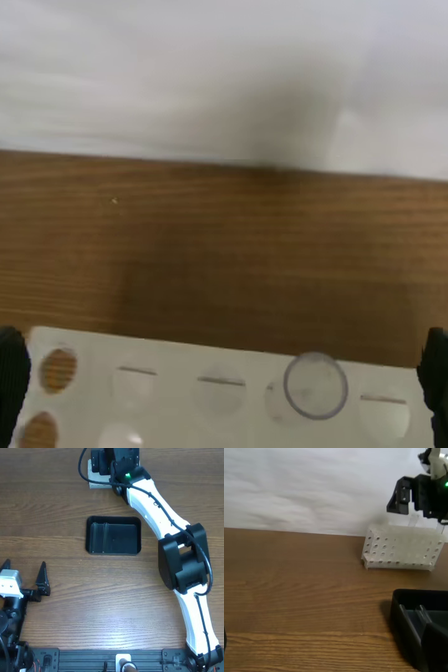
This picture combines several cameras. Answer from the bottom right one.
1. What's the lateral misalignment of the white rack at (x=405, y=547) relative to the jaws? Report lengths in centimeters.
18.4 cm to the right
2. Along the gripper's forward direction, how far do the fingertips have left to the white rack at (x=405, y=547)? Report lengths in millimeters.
374 mm
